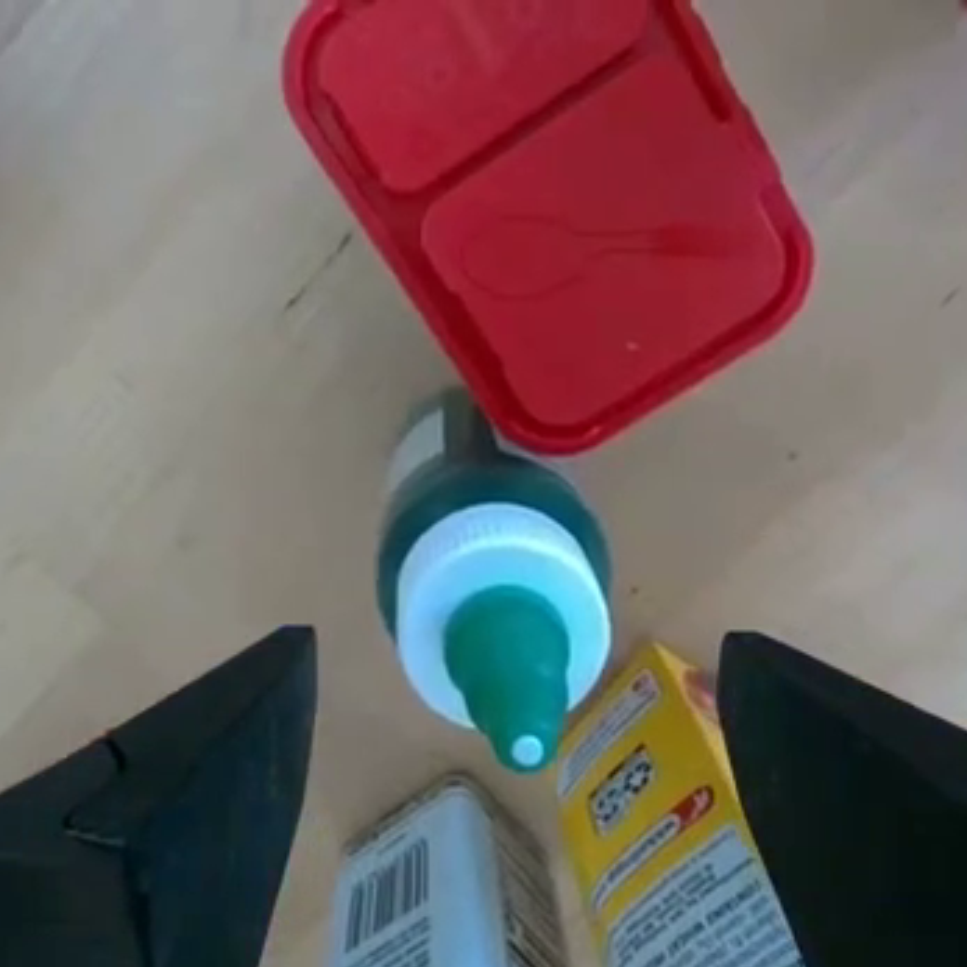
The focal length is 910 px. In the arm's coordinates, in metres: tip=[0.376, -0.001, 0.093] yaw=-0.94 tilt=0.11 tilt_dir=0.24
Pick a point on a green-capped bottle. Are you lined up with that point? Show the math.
Green-capped bottle: at (494, 592)
Spot straight below the gripper: (515, 668)
Error right in the picture ~ -0.003 m
Error up in the picture ~ 0.010 m
Picture right, in the arm's axes = (cos(yaw), sin(yaw)) = (cos(-0.94), sin(-0.94)) = (0.590, -0.808)
Picture up, in the arm's axes = (-sin(yaw), cos(yaw)) = (0.808, 0.590)
Move = error right * picture right + error up * picture up = -0.003 * (0.590, -0.808) + 0.010 * (0.808, 0.590) = (0.006, 0.008) m
Goal = tip + move = (0.376, -0.001) + (0.006, 0.008) = (0.382, 0.007) m
Distance to move = sqrt(0.006**2 + 0.008**2) = 0.010 m
Lined up (within 0.02 m)? 0.010 < 0.02, so yes
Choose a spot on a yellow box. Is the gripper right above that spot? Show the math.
Yellow box: at (672, 840)
Spot straight below the gripper: (515, 668)
Error right in the picture ~ 0.035 m
Error up in the picture ~ -0.053 m
Picture right, in the arm's axes = (cos(yaw), sin(yaw)) = (cos(-0.94), sin(-0.94)) = (0.590, -0.808)
Picture up, in the arm's axes = (-sin(yaw), cos(yaw)) = (0.808, 0.590)
Move = error right * picture right + error up * picture up = 0.035 * (0.590, -0.808) + (-0.053) * (0.808, 0.590) = (-0.022, -0.060) m
Goal = tip + move = (0.376, -0.001) + (-0.022, -0.060) = (0.354, -0.061) m
Distance to move = sqrt((-0.022)**2 + (-0.060)**2) = 0.064 m
Lined up (within 0.02 m)? 0.064 >= 0.02, so no
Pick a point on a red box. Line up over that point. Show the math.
Red box: at (550, 202)
Spot straight below the gripper: (515, 668)
Error right in the picture ~ 0.005 m
Error up in the picture ~ 0.054 m
Picture right, in the arm's axes = (cos(yaw), sin(yaw)) = (cos(-0.94), sin(-0.94)) = (0.590, -0.808)
Picture up, in the arm's axes = (-sin(yaw), cos(yaw)) = (0.808, 0.590)
Move = error right * picture right + error up * picture up = 0.005 * (0.590, -0.808) + 0.054 * (0.808, 0.590) = (0.047, 0.028) m
Goal = tip + move = (0.376, -0.001) + (0.047, 0.028) = (0.423, 0.027) m
Distance to move = sqrt(0.047**2 + 0.028**2) = 0.055 m
Lined up before the move (within 0.02 m)? 0.055 >= 0.02, so no
